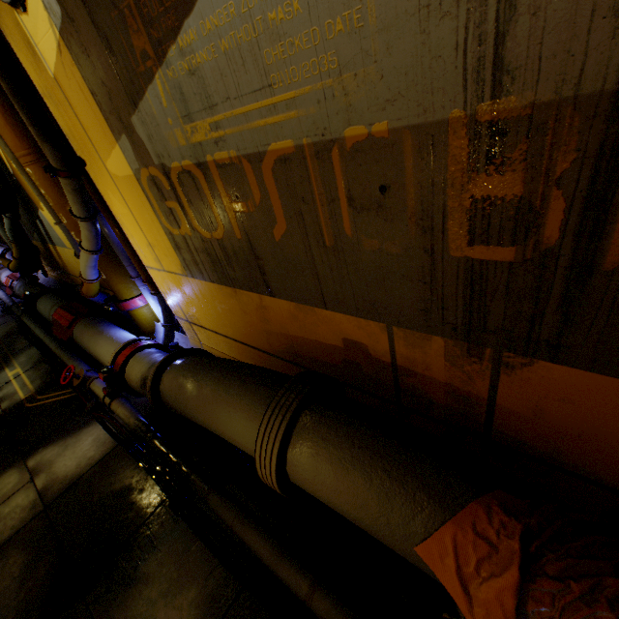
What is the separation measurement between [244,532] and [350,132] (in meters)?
3.59

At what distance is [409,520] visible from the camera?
1741 mm

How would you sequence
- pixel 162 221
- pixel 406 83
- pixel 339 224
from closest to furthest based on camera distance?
1. pixel 406 83
2. pixel 339 224
3. pixel 162 221

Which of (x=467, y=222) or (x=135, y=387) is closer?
(x=467, y=222)

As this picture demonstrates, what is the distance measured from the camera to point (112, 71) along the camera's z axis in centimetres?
274

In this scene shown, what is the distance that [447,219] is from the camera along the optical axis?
1.74 meters

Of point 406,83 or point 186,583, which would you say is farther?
point 186,583

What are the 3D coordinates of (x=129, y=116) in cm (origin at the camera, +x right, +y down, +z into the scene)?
(-174, -186, 299)

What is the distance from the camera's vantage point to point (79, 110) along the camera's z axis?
3.48 m

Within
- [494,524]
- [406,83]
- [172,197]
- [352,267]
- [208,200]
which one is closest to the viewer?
[406,83]

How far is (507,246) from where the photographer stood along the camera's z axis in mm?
1639

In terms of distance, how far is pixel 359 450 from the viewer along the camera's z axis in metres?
1.98

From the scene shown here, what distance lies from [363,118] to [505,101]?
682mm

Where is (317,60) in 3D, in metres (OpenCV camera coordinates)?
(0.04, -1.34, 1.67)

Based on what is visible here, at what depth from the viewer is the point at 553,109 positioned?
1242 mm

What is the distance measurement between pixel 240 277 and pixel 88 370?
4.68 meters

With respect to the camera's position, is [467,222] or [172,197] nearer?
[467,222]

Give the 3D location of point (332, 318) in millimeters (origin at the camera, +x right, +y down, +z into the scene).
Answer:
(214, 87, 2920)

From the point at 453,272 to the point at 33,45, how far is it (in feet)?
15.7

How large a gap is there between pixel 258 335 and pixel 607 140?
3.55 meters

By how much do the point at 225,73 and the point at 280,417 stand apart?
7.75 feet

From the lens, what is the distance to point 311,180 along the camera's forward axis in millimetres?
2143

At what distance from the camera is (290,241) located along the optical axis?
8.66 feet
